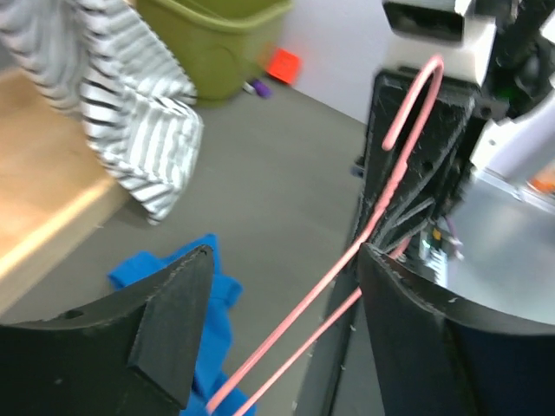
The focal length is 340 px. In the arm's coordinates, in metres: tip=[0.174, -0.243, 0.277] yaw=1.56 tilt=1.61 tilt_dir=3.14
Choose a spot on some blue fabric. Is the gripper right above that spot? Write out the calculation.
Blue fabric: at (217, 338)
Spot straight below the gripper: (216, 398)
Offset right in the image ≈ -0.009 m
Offset up in the image ≈ 0.051 m
Image right, in the arm's axes = (cos(yaw), sin(yaw)) = (cos(1.56), sin(1.56)) = (0.011, 1.000)
Image up, in the arm's axes = (-sin(yaw), cos(yaw)) = (-1.000, 0.011)
Move = offset right * image right + offset up * image up = -0.009 * (0.011, 1.000) + 0.051 * (-1.000, 0.011) = (-0.051, -0.008) m
Goal = tip + move = (0.174, -0.243) + (-0.051, -0.008) = (0.123, -0.251) m
Length of the move = sqrt((-0.051)^2 + (-0.008)^2) = 0.052 m
Lined up (within 0.02 m)? 0.052 >= 0.02, so no
